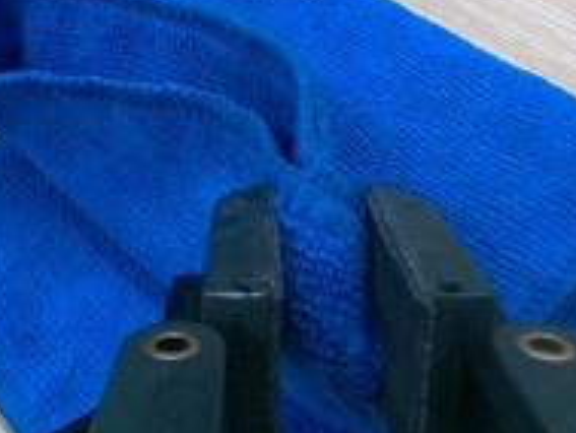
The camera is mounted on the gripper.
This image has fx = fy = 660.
<question>I'm wondering how far the loose arch at x=74, y=47 is from the spot at pixel x=147, y=53. In cm, please.</question>
<answer>They're about 1.9 centimeters apart.</answer>
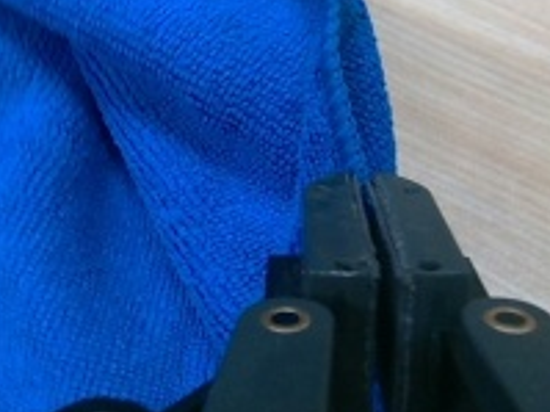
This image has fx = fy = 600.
<question>I'm wondering how far the spot at pixel x=393, y=189 is from the spot at pixel x=319, y=206. In cm, please.</question>
<answer>They're about 1.3 centimeters apart.</answer>
